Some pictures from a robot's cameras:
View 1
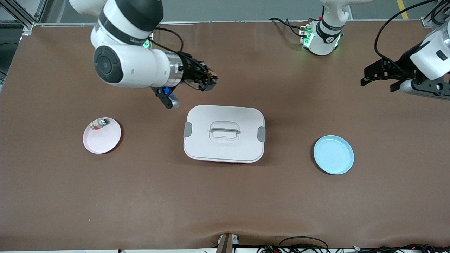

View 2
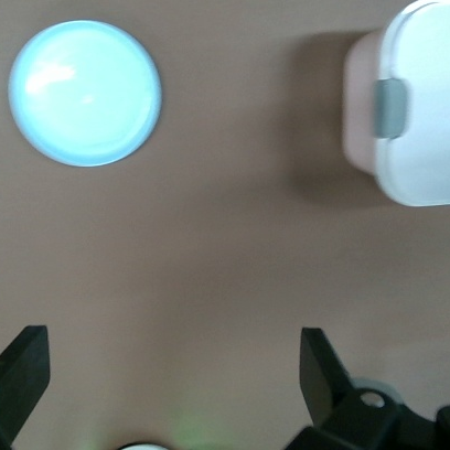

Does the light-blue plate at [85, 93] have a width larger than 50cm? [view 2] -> No
